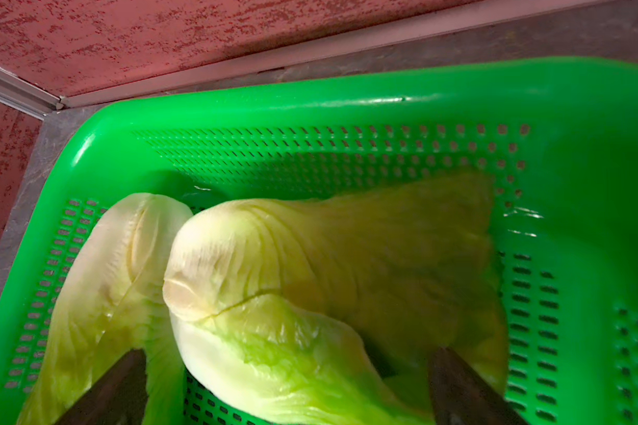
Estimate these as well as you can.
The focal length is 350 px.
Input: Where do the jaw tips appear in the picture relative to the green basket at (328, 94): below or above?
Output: below
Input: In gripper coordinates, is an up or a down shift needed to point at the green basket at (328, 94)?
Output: up
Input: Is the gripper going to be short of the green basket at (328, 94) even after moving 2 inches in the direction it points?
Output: yes
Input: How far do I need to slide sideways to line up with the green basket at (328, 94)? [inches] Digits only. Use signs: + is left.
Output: -0.8
